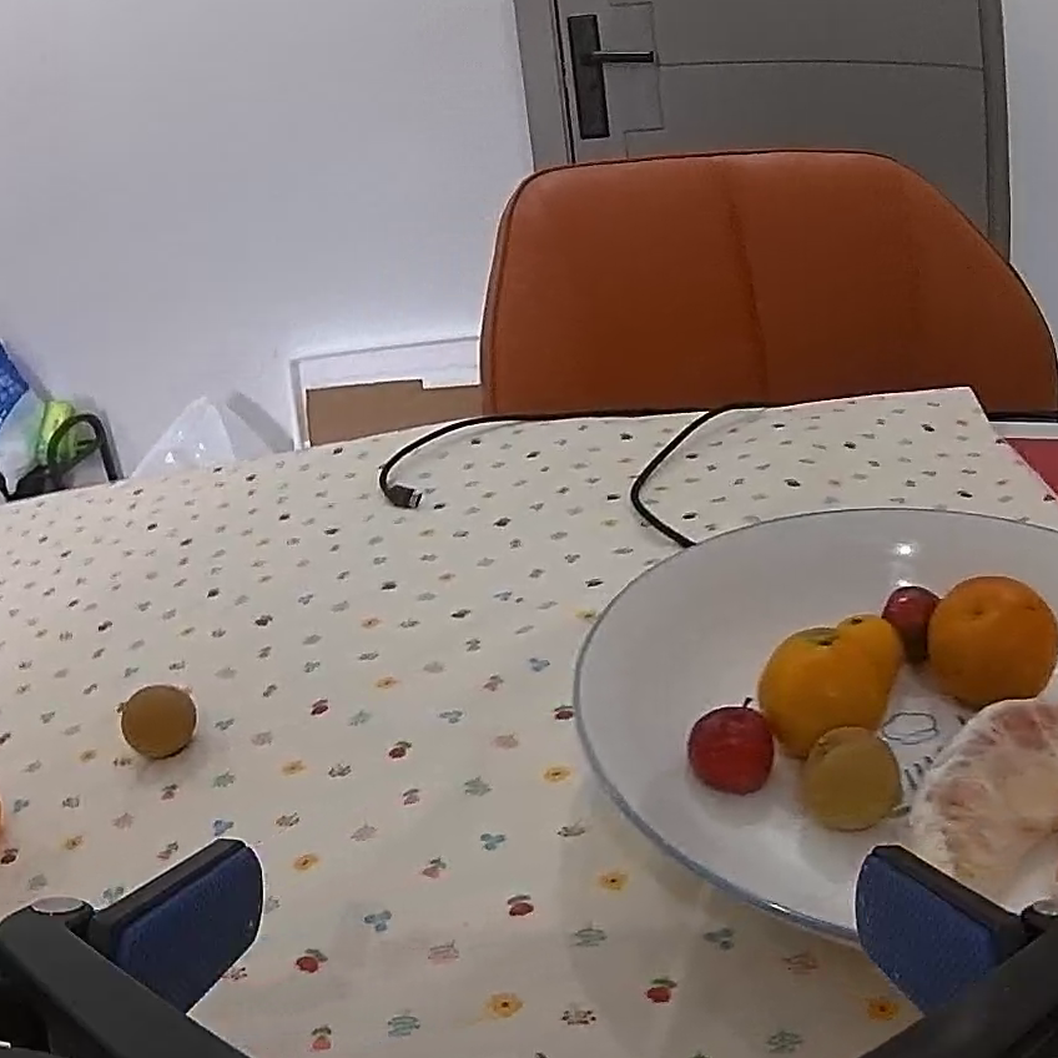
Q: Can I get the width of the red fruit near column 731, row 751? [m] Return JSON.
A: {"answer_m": 0.024}
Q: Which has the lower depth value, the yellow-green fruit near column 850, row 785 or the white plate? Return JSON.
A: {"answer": "yellow-green fruit"}
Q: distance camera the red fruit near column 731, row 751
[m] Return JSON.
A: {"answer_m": 0.250}
